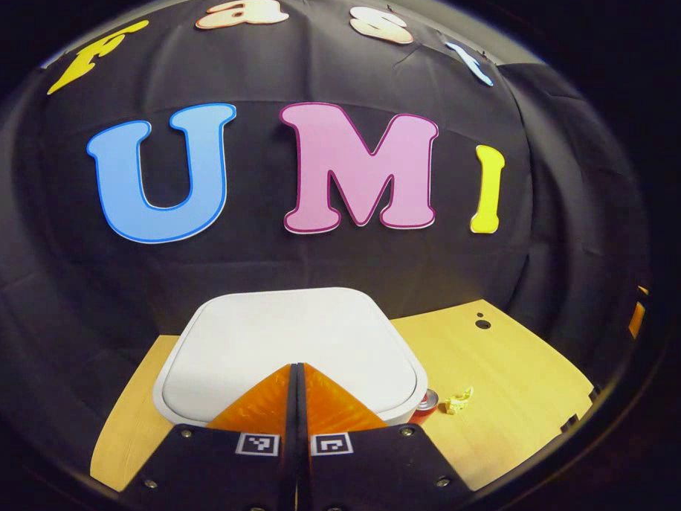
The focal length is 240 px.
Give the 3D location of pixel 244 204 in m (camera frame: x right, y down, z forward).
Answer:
(-0.183, -0.115, 0.425)

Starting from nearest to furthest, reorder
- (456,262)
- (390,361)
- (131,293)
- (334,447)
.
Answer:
1. (334,447)
2. (390,361)
3. (131,293)
4. (456,262)

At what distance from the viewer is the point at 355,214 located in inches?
19.54

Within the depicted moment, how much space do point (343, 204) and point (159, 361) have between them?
0.615 m

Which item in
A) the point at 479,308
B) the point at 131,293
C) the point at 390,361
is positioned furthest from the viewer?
the point at 479,308

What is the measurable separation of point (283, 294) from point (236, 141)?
13.39 inches

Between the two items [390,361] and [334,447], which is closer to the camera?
[334,447]

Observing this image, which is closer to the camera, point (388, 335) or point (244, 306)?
point (388, 335)

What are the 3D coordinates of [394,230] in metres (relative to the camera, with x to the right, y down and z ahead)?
(0.126, -0.065, 0.542)

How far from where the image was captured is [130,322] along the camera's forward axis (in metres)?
0.430

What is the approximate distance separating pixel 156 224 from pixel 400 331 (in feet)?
2.239

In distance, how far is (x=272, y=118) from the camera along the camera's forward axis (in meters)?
0.378

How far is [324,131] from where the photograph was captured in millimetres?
412

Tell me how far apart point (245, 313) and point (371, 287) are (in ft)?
1.311

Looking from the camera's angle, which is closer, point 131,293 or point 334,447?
point 334,447

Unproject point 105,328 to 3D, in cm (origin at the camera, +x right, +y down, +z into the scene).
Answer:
(-67.2, 23.7, 40.1)

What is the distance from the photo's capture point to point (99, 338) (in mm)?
399

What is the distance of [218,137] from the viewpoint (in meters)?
0.355

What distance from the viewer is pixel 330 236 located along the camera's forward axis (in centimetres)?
50.4

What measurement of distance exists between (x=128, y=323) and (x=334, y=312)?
60.5cm

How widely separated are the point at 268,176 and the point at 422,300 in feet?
1.863

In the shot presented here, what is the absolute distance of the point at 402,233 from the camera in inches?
21.67

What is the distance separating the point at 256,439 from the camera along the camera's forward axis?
0.180 ft
